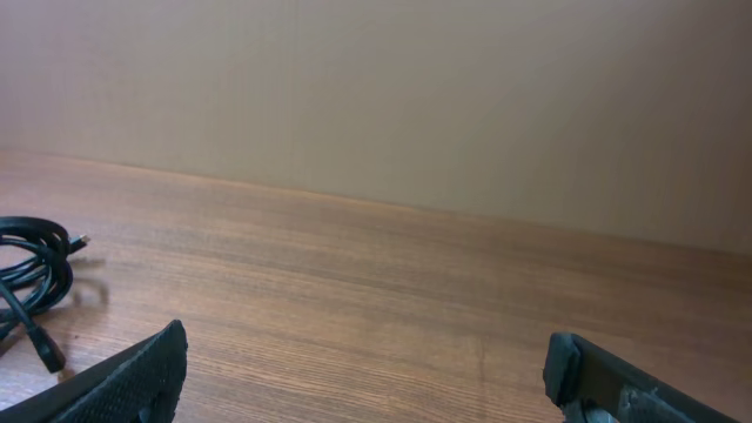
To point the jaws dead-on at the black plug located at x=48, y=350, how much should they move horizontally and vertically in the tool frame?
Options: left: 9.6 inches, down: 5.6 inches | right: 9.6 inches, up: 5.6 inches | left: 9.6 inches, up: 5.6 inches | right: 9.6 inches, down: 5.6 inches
left: 9.6 inches, down: 5.6 inches
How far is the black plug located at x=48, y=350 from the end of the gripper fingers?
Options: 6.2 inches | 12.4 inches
12.4 inches
